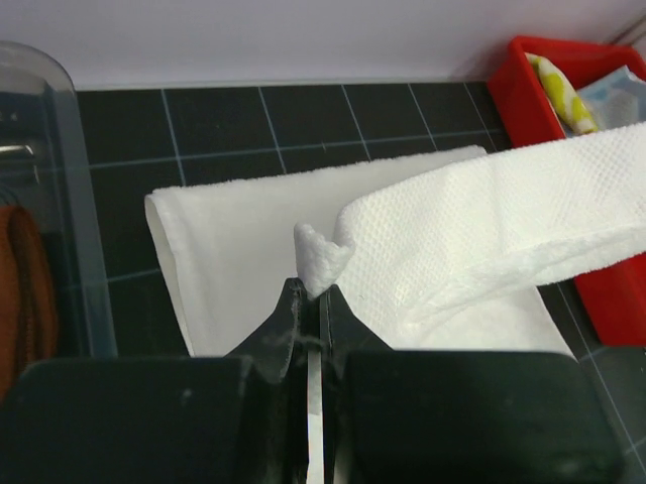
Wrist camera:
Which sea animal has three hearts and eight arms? An octopus
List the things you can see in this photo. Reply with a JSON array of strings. ["white cloths", "black gripper", "red bin", "yellow and white cloth", "light blue patterned item", "clear plastic container", "brown cloth", "dark surface with grid lines", "white wall"]
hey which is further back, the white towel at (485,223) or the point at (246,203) It would be the point at (246,203).
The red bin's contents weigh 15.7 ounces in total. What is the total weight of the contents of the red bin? 15.7 ounces
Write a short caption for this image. A black gripper pinches a white cloth above a dark surface with grid lines.
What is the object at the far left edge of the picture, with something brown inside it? A clear plastic container
